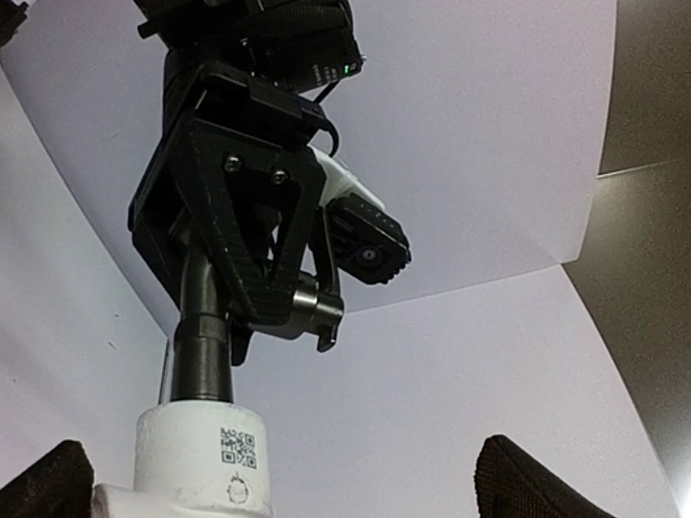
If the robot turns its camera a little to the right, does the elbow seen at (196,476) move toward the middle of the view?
no
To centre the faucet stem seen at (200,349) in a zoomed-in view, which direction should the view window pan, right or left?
left
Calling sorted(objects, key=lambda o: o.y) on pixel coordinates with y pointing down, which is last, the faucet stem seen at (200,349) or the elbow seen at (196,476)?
the elbow
